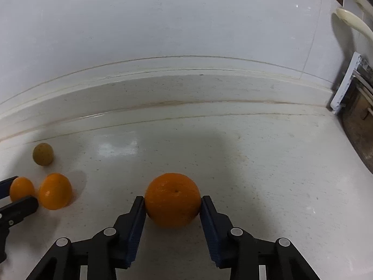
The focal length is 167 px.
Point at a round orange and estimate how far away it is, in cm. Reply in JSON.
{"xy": [172, 204], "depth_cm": 10.1}
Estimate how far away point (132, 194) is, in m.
0.14
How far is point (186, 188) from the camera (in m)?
0.11
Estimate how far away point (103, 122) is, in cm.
19.2
